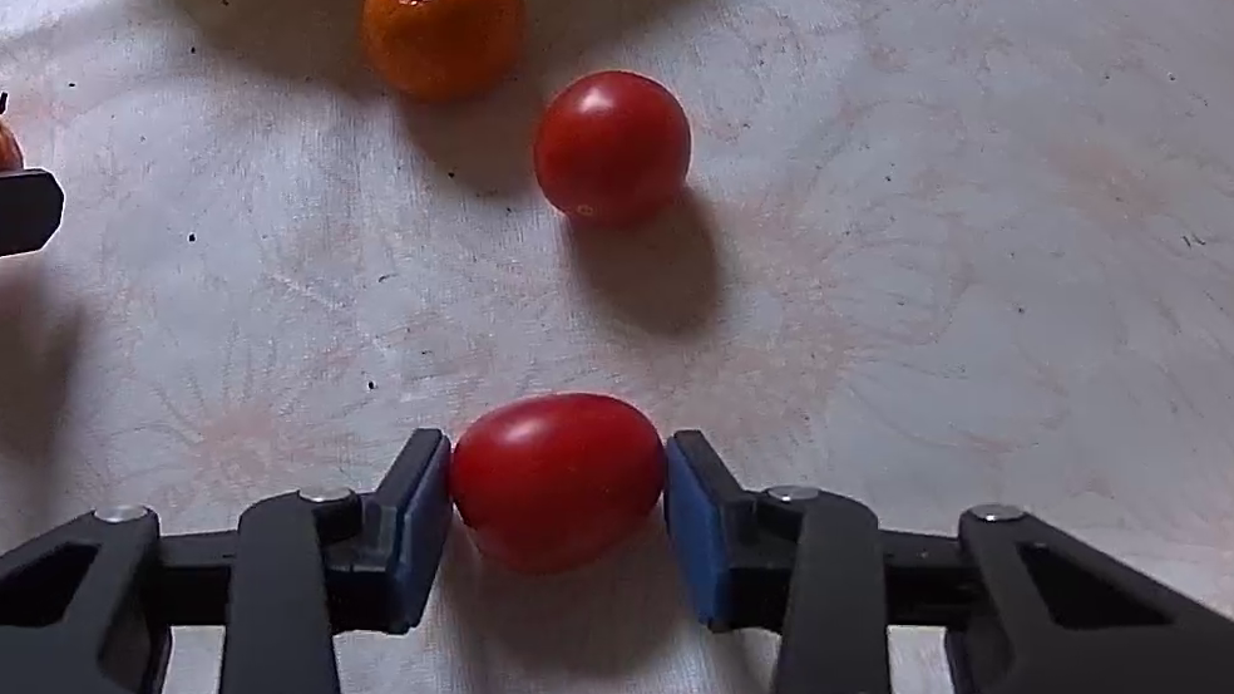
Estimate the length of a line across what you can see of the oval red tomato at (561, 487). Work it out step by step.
Physical size ≈ 2.7 cm
Endpoints: (538, 397), (582, 566)
Size in the image = √((582 − 538)² + (566 − 397)²) = 175 px
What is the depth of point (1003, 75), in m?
0.21
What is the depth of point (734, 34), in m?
0.23
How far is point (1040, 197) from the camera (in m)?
0.19
